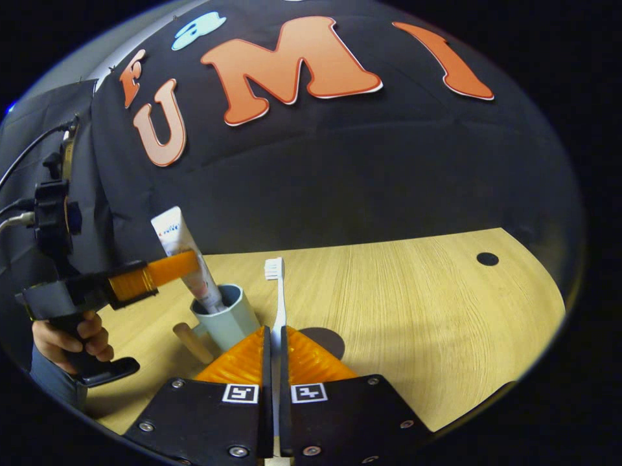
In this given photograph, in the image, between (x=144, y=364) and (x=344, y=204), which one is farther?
(x=344, y=204)

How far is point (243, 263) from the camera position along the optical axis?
0.521 m

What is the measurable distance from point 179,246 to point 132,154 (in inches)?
29.65

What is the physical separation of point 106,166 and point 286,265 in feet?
3.225

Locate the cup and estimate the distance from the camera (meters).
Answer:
(226, 318), 0.184 meters

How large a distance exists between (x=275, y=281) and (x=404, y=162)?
0.377 metres

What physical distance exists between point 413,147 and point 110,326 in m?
0.801

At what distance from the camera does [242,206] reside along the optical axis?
0.522 meters

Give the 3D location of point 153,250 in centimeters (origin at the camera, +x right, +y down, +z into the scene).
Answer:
(-68.5, 8.5, 71.3)

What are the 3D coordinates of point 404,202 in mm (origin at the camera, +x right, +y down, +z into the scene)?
(204, -73, 410)

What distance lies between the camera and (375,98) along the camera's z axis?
306 mm

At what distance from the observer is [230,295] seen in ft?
0.792

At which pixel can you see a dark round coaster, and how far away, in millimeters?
(327, 338), 229 millimeters

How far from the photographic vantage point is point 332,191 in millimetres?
442

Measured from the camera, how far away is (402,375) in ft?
0.483

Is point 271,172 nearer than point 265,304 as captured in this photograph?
No

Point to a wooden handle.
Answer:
[192, 342]

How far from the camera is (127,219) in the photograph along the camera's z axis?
656 mm

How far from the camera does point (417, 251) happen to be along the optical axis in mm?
389

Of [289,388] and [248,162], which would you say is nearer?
[289,388]
